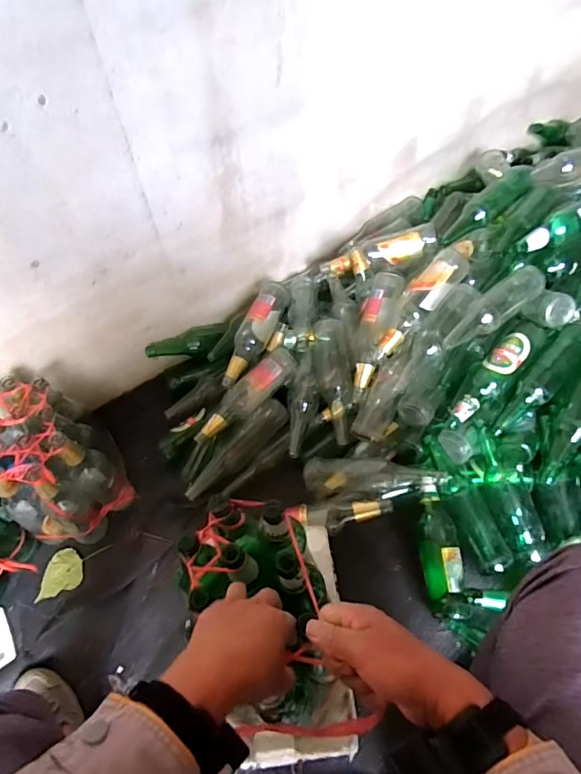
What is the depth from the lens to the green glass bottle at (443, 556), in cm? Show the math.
Edge pixels: (428, 493), (449, 596)
Real span across the line of sight: about 18.7 cm
Apparent span = sqrt((449 - 428)^2 + (596 - 493)^2) = 105 px
Focal length: about 480 px
Depth = focal length * real span / apparent span = 480 * 18.7 / 105 = 85.5 cm
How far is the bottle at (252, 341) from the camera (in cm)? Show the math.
Edge pixels: (282, 283), (224, 387)
Real span across the line of sight: about 25.7 cm
Apparent span = sqrt((282 - 224)^2 + (387 - 283)^2) = 119 px
Depth = focal length * real span / apparent span = 480 * 25.7 / 119 = 103.7 cm
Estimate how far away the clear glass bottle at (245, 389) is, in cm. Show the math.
Edge pixels: (196, 439), (293, 356)
Real span across the line of sight: about 26.1 cm
Apparent span = sqrt((293 - 196)^2 + (439 - 356)^2) = 128 px
Depth = focal length * real span / apparent span = 480 * 26.1 / 128 = 97.9 cm
